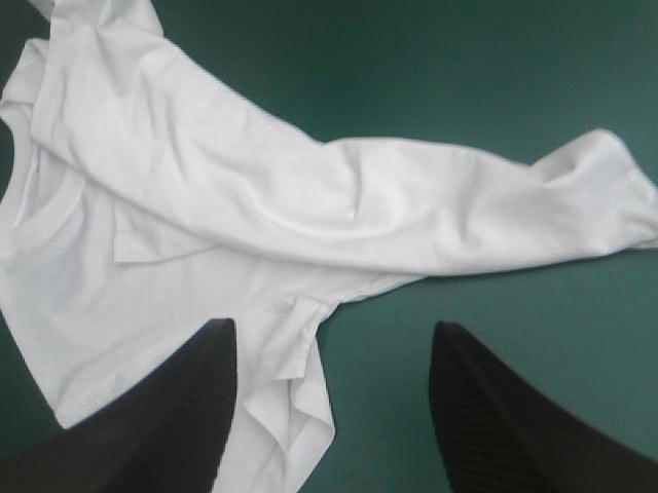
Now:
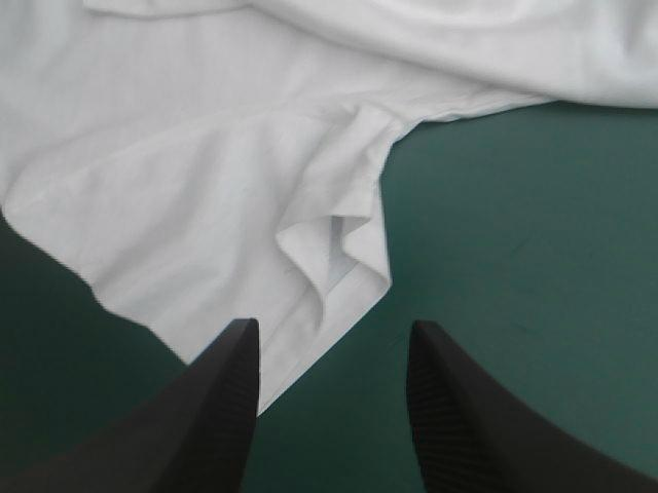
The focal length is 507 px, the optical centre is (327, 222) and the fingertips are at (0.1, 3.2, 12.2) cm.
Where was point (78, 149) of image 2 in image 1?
[109, 360]
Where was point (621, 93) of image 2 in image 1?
[463, 266]
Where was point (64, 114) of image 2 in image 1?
[99, 336]
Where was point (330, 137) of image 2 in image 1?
[280, 323]
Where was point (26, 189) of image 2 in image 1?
[72, 395]
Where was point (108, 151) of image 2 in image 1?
[129, 358]
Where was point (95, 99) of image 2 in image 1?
[120, 322]
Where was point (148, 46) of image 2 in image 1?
[157, 281]
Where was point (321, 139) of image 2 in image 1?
[274, 325]
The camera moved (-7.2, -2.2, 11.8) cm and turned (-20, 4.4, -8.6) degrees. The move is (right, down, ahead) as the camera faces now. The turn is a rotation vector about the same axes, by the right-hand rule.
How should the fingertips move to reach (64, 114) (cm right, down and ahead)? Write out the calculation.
Match in image 1: (99, 336)
Lens distortion: small
Corrected for the turn = (99, 336) rotated by (20, -4.4, 8.6) degrees = (50, 119)
Disparity in x = 50 - 64 = -14 px
Pixels from centre = 50 - 327 = -277 px
Depth = (focal length * move right - pixels from centre * move ahead) / disparity = (507 * (-7.2) - (-277) * 11.8) / (-14) = (-3650.4 - (-3268.6)) / (-14) = -381.8 / (-14) = 27.3 cm
Right of the camera ~ -14.0 cm
Down from the camera ~ -5.7 cm
From the fingertips = (right, down, depth) - fingertips = (-14.0, -5.7, 27.3) - (0.1, 3.2, 12.2) = (-14.1, -8.9, 15.1) cm
Between the fingers? no
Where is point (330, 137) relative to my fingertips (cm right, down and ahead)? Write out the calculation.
Match in image 1: (280, 323)
Lens distortion: small
Corrected for the turn = (280, 323) rotated by (20, -4.4, 8.6) degrees = (239, 134)
Disparity in x = 239 - 330 = -91 px
Pixels from centre = 239 - 327 = -88 px
Depth = (focal length * move right - pixels from centre * move ahead) / disparity = (507 * (-7.2) - (-88) * 11.8) / (-91) = (-3650.4 - (-1038.4)) / (-91) = -2612 / (-91) = 28.7 cm
Right of the camera = (x - centre x) * depth / focal length = (330 - 327) * 28.7 / 507 = 0.2 cm
Down from the camera = (y - centre y) * depth / focal length = (137 - 222) * 28.7 / 507 = -4.8 cm
From the fingertips = (right, down, depth) - fingertips = (0.2, -4.8, 28.7) - (0.1, 3.2, 12.2) = (0.1, -8.0, 16.5) cm
Between the fingers? no
